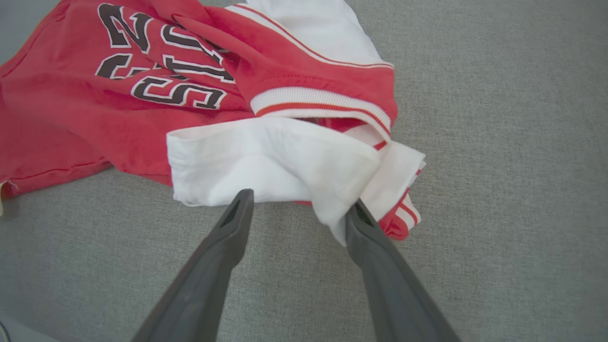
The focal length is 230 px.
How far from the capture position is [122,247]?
167 millimetres

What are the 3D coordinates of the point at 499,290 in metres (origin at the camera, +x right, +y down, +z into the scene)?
(0.117, 0.061, 0.134)

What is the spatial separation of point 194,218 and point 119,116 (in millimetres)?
92

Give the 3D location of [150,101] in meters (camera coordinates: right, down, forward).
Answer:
(-0.115, -0.065, 0.168)

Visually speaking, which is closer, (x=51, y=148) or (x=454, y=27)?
(x=51, y=148)

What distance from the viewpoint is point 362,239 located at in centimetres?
8.4

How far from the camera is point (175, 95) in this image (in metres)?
0.163

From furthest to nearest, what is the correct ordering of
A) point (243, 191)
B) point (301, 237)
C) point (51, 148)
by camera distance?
point (51, 148), point (301, 237), point (243, 191)

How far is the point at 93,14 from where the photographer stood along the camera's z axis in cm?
21.0

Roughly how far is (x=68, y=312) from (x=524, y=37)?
17.25 inches

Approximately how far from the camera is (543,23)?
20.1 cm

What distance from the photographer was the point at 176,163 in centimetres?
13.1

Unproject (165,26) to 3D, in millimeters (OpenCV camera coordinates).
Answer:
(-105, -122, 167)

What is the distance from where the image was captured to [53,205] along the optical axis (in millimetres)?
181

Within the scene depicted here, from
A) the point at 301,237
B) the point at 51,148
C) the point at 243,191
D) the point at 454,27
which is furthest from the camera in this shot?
the point at 454,27

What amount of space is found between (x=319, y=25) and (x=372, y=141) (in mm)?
125

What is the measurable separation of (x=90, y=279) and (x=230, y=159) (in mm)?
147

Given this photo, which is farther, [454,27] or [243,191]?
[454,27]

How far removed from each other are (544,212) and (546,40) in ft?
0.551

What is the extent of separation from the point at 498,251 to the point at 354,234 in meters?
0.116

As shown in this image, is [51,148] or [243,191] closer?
[243,191]

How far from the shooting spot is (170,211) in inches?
6.68

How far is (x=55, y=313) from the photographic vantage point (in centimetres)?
16.2
